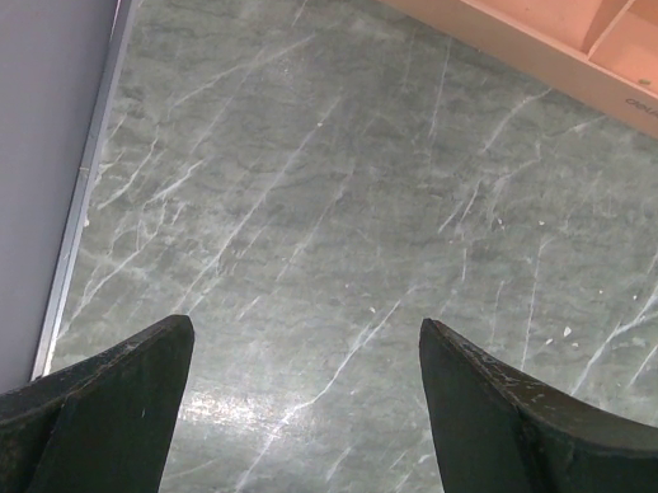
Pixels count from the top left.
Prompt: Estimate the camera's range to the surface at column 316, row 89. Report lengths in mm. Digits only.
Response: 307

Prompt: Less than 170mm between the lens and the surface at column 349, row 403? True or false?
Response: false

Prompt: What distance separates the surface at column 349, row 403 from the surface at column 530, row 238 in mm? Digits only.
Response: 155

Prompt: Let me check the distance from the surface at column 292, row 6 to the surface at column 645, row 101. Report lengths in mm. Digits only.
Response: 210

